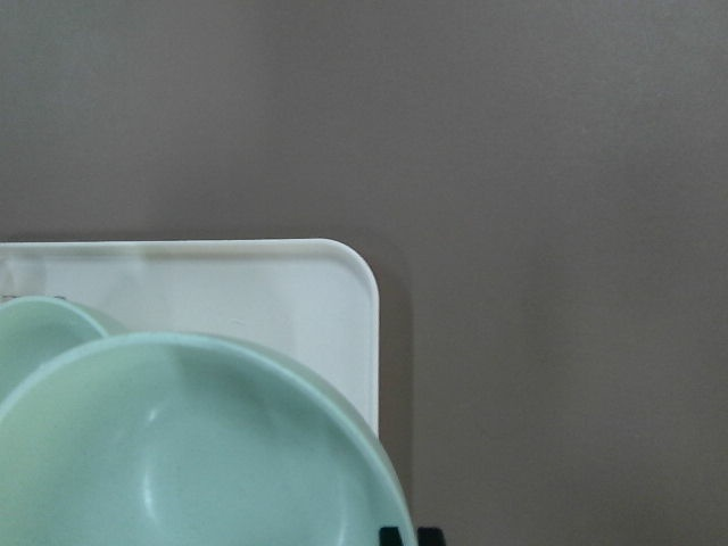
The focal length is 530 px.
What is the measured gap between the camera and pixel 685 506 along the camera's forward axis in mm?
252

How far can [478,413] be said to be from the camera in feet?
0.916

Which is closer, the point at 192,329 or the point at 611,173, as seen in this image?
the point at 611,173

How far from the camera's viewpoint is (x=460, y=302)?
284 millimetres

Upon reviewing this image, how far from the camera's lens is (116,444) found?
20.2 centimetres

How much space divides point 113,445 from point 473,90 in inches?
9.55

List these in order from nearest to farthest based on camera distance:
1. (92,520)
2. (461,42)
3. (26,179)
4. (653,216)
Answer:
1. (92,520)
2. (653,216)
3. (461,42)
4. (26,179)

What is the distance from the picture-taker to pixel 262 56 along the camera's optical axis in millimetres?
321

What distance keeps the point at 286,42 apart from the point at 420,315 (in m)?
0.183

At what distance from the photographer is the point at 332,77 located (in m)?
0.309

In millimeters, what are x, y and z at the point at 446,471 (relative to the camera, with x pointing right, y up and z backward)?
(43, -108, -282)

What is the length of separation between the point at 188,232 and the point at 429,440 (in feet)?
0.630

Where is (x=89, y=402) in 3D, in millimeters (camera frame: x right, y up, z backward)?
(-104, -49, -198)

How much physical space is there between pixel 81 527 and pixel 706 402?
10.93 inches

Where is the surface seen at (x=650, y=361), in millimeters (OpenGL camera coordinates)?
(140, -44, -258)

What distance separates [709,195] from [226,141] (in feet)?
0.872

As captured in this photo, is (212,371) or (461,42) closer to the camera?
(212,371)

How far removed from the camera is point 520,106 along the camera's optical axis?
27.9 centimetres

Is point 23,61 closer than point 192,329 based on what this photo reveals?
No

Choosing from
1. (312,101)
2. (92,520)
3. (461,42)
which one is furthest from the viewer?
(312,101)

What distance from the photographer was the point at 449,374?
11.17 inches

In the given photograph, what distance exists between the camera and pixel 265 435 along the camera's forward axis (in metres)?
0.206

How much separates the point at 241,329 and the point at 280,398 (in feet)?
0.383
